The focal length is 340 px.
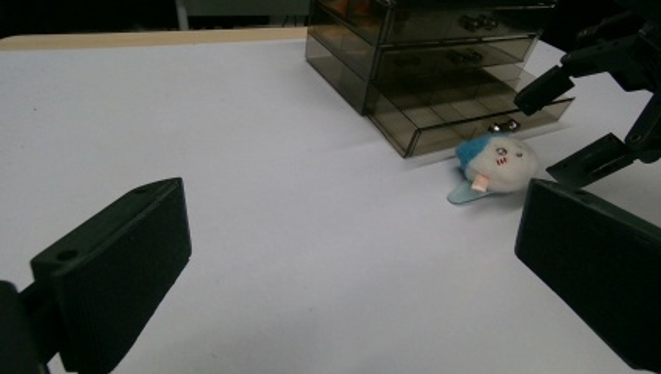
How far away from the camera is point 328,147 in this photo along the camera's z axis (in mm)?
295

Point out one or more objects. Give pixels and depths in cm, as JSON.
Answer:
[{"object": "plush", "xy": [499, 164], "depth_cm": 26.0}]

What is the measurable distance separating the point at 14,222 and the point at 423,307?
24.5cm

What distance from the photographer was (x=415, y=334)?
185mm

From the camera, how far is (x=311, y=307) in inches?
7.37

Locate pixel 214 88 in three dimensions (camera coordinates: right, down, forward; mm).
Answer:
(-117, -100, 339)

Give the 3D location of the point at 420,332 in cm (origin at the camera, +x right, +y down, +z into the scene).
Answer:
(4.9, 8.0, 18.6)

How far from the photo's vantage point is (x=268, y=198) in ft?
0.792

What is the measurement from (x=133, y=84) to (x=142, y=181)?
140 millimetres

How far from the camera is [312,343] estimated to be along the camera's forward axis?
173 millimetres

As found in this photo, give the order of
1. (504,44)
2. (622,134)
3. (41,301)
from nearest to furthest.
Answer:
(41,301) → (504,44) → (622,134)

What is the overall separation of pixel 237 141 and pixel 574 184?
0.823ft

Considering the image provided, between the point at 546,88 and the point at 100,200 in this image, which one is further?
the point at 546,88

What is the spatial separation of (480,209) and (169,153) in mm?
247

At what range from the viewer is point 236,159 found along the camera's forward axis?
0.266m

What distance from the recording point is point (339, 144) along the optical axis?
0.301 meters

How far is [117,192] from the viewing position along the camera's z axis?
225 mm

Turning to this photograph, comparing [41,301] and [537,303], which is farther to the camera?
[537,303]
